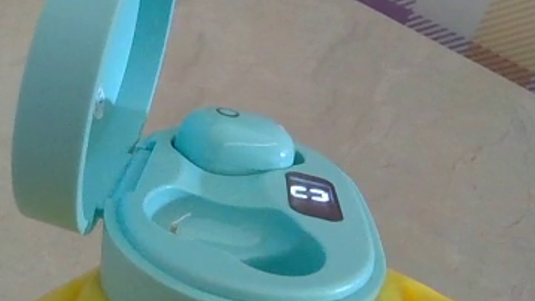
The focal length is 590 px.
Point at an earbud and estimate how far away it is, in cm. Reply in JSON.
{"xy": [224, 140], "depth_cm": 9.6}
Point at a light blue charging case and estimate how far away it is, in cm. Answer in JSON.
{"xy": [260, 225], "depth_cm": 8.3}
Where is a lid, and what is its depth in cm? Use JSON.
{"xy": [94, 58], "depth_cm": 6.7}
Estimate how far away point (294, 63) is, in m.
0.60
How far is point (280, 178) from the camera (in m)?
0.10
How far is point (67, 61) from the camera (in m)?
0.07
